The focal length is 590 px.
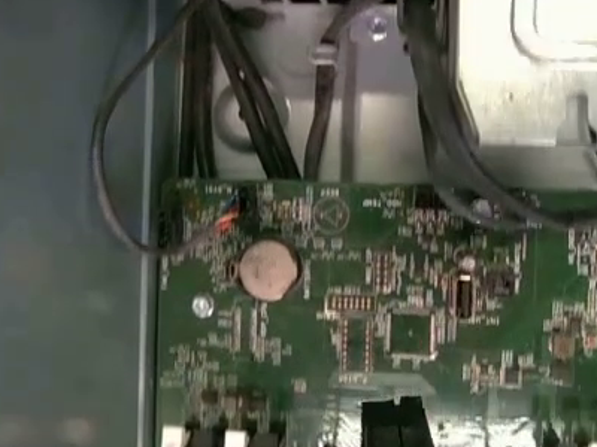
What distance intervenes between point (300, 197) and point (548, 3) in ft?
0.37

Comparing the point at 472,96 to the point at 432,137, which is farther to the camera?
the point at 432,137

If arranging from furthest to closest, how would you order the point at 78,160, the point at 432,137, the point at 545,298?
the point at 545,298, the point at 78,160, the point at 432,137

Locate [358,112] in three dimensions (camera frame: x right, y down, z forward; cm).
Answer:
(2.2, -4.1, 21.4)

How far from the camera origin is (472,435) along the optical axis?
20.0 cm

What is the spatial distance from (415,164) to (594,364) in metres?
0.09

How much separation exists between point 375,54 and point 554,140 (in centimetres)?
11.0

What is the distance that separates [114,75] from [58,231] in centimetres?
5.2

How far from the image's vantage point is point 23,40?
0.14 metres

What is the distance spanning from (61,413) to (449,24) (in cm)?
13.8

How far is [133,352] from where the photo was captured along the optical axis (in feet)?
0.68

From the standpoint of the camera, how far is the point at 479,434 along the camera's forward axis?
20.0cm

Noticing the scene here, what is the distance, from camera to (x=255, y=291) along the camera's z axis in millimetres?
204

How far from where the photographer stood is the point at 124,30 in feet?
0.61

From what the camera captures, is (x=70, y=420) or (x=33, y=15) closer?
(x=33, y=15)

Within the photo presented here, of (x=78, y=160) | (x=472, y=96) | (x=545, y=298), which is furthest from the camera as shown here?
(x=545, y=298)

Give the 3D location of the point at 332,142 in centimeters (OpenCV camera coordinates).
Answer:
(1.3, -3.0, 21.7)

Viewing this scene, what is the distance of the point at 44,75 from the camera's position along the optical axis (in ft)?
0.48

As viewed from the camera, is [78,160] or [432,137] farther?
[78,160]

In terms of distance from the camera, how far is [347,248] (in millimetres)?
204

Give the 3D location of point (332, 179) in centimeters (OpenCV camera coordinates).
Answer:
(1.3, -1.6, 21.7)

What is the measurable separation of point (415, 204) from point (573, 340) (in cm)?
7.0

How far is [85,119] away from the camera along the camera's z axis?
0.17 m
